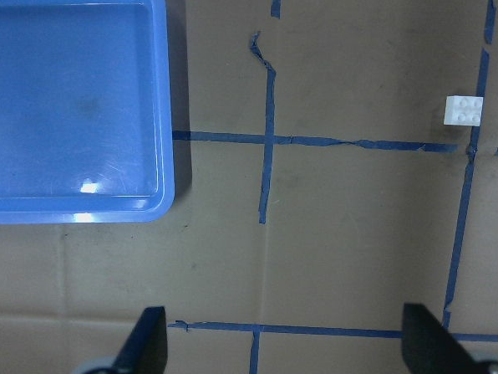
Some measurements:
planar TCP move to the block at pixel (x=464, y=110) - right by 8.6in and up by 4.0in
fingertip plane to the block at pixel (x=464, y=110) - 10.7in
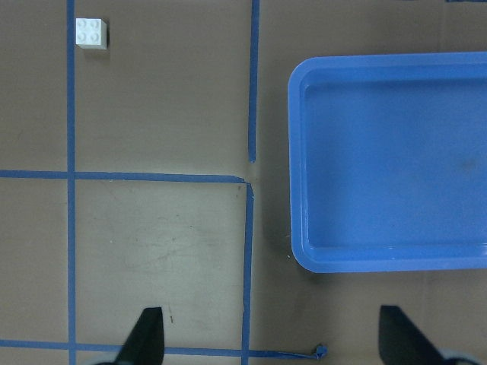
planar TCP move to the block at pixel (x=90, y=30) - left by 8.2in and up by 8.7in
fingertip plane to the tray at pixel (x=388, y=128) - 12.1in
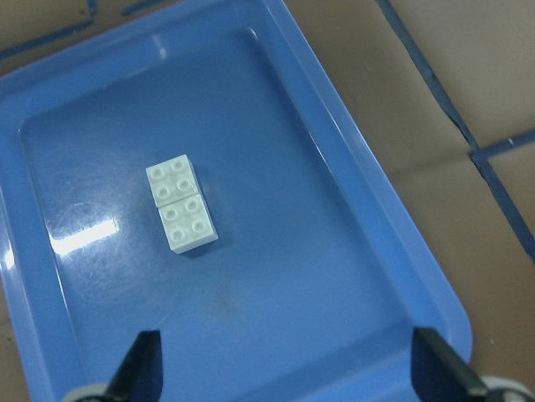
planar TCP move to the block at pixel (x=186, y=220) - left by 2.3in and up by 1.0in
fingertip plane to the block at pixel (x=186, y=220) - 5.0in
